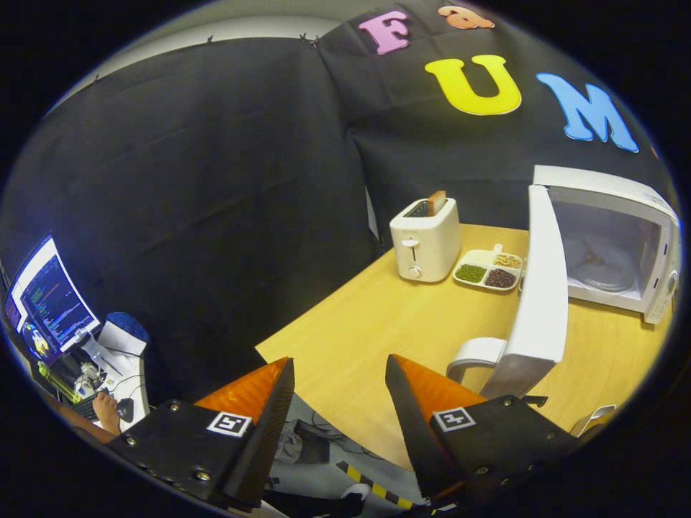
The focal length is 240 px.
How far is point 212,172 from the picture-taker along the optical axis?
2.048 feet

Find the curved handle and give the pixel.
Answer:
(473, 356)

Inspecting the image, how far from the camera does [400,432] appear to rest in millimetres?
225

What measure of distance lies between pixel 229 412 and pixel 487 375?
1.149ft

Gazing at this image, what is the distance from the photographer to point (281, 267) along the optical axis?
2.775 feet

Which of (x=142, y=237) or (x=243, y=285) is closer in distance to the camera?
(x=142, y=237)

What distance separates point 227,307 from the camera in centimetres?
74.0

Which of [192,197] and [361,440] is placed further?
[192,197]

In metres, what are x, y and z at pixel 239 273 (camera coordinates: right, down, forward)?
(-0.363, 0.053, 0.750)

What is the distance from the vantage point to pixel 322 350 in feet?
1.458

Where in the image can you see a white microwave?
[620, 244]

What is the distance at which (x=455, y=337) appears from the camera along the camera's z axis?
0.363 meters

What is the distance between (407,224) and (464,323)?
0.264 m

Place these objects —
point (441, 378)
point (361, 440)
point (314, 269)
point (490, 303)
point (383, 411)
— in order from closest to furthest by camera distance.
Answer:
point (441, 378)
point (361, 440)
point (383, 411)
point (490, 303)
point (314, 269)

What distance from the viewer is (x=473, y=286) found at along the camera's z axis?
1.563ft

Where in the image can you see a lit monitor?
(52,302)

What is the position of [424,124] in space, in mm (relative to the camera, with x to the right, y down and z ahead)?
(300, -584, 717)

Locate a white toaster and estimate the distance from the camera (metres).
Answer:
[425,241], 0.483 metres

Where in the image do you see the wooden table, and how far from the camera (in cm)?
[376, 331], 44.9 cm

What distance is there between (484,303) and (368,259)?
2.385ft

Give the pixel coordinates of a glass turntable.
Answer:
[599,270]

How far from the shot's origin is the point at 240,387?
92mm

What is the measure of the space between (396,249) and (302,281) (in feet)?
1.603
